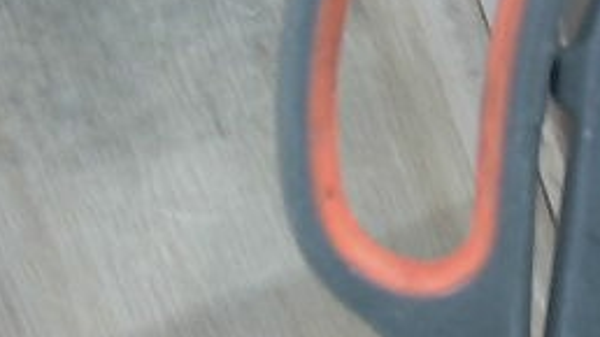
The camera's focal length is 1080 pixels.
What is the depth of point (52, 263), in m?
0.302
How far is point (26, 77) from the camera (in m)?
0.298
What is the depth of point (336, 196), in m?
0.142
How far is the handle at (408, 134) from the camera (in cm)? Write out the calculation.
Real size ≈ 3.4 cm
Endpoints: (279, 117), (535, 151)
Size in pixels = sqrt((535 - 279)^2 + (151 - 117)^2) = 258 px
Depth = focal length * real size / size in pixels = 1080 * 3.4 / 258 = 14.2 cm
